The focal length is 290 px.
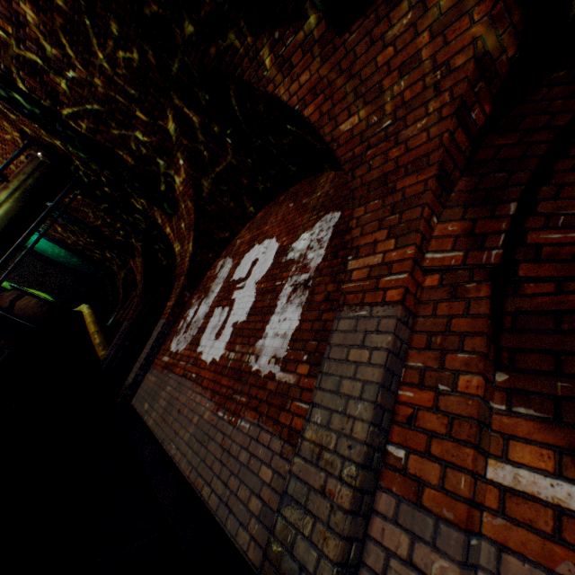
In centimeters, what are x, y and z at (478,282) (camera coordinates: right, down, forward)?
(95, -2, 143)

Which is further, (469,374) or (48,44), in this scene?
(48,44)

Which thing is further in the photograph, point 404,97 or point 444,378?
point 404,97

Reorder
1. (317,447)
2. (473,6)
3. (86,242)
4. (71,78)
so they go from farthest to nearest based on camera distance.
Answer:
(86,242) > (71,78) > (473,6) > (317,447)

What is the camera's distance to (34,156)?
22.0 feet

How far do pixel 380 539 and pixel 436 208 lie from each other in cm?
174

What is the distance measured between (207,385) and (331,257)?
1999mm

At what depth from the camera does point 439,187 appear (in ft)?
5.94

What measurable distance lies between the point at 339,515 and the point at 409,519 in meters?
0.29

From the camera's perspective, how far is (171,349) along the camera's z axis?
16.5 ft

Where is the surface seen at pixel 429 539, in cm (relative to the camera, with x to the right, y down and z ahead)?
(52, 92, 105)

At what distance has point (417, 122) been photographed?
6.42 ft

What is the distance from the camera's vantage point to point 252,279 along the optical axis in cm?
392

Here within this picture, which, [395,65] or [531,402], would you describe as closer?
[531,402]

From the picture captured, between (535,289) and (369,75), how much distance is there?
6.42 feet

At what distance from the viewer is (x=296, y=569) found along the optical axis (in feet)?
4.15

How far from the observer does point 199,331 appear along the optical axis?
4414 millimetres

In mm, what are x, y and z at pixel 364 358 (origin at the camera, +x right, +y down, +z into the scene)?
(421, 387, 1576)

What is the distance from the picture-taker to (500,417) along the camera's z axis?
121 centimetres

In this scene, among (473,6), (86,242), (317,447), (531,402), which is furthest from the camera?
(86,242)

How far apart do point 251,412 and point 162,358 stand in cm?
337

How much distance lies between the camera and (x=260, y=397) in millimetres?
2418

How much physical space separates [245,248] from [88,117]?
3366 millimetres
